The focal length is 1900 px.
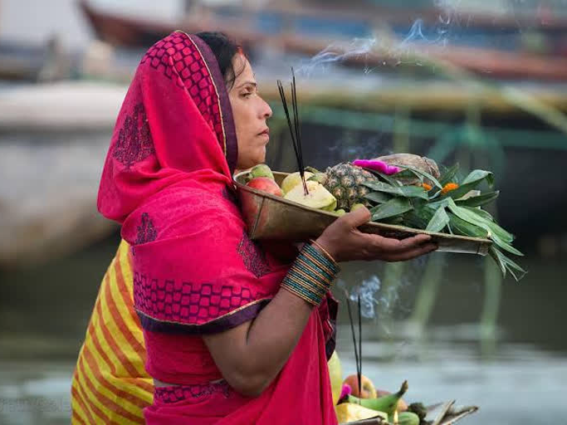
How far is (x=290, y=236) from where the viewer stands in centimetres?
402

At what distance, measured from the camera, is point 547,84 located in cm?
1996

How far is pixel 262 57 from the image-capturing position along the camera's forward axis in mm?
22124

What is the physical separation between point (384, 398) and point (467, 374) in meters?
5.28

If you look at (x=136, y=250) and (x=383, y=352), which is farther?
(x=383, y=352)

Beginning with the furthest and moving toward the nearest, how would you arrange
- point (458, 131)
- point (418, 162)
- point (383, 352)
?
point (458, 131) → point (383, 352) → point (418, 162)

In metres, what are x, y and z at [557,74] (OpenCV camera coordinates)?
(2.97, -1.50, 20.64)

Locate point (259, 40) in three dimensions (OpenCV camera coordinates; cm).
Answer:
(-28, -202, 2236)

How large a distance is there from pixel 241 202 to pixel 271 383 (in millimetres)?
403

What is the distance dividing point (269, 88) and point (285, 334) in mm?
14724

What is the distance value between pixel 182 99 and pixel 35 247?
11.3 m

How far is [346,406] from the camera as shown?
540 centimetres

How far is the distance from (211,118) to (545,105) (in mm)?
14553

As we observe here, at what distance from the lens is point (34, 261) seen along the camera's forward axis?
15.6 meters

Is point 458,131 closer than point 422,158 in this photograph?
No

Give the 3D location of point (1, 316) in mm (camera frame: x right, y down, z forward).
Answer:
(-2157, 796, 14530)

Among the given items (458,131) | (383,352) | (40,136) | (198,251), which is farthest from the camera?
(458,131)

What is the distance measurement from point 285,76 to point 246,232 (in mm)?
16041

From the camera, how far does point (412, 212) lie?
419 centimetres

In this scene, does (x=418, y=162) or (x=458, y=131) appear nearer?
(x=418, y=162)

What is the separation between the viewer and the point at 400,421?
5650mm

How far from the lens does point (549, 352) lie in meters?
12.6

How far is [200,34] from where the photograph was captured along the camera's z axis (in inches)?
171
